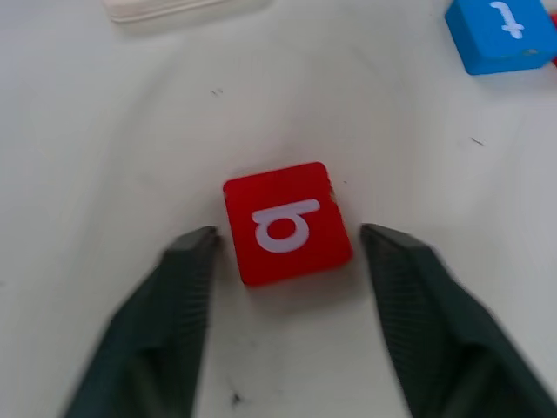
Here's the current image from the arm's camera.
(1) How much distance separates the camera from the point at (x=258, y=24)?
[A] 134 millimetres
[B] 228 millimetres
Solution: [A]
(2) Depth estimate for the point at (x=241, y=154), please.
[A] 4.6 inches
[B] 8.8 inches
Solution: [A]
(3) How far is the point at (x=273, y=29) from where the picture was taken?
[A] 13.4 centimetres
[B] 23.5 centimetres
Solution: [A]
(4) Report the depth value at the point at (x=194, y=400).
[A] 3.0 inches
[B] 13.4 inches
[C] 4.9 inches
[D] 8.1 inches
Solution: [A]
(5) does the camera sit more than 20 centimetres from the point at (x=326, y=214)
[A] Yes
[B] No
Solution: [B]
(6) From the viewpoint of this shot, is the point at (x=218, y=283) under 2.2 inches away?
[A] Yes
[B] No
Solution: [B]
